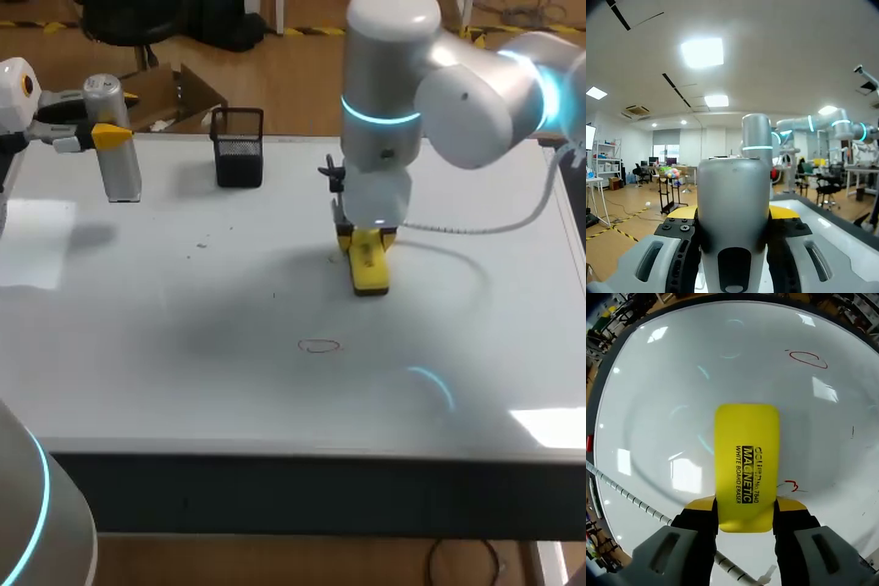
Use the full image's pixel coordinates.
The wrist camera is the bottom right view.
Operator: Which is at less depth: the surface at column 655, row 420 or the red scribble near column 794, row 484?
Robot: red scribble near column 794, row 484
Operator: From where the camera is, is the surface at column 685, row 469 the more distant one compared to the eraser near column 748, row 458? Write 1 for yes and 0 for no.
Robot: 1
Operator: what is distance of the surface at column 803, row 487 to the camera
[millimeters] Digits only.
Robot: 112
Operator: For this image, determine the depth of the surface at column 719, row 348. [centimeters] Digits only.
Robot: 13.2
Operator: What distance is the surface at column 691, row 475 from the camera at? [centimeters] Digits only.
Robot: 12.5
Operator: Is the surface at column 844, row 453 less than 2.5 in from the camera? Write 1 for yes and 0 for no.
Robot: 0
